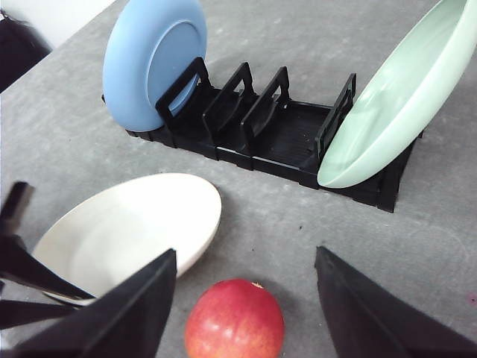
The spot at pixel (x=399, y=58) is 0.080 m above the work surface.
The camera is 0.322 m above the work surface.
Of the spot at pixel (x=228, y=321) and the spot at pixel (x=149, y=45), the spot at pixel (x=149, y=45) is higher.
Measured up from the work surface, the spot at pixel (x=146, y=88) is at 0.108 m.
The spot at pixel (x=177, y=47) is 0.119 m above the work surface.
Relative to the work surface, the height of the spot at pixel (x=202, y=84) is 0.043 m.
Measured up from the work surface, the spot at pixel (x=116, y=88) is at 0.129 m.
